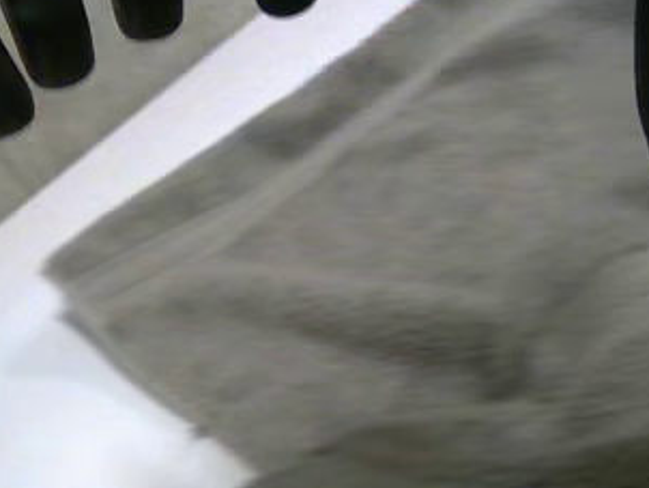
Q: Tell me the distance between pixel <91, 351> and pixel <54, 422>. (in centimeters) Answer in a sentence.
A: The vector from pixel <91, 351> to pixel <54, 422> has a length of 4.3cm.
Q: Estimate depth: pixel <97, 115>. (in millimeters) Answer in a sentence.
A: Measured from the camera, pixel <97, 115> is 728mm away.
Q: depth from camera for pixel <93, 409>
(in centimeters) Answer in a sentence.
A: In camera coordinates, pixel <93, 409> has a depth of 36.3cm.
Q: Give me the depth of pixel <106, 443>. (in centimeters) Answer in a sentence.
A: The distance between the lens and pixel <106, 443> is 34.1cm.
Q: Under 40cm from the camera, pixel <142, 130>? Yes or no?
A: no
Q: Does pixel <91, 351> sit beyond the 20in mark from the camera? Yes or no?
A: no
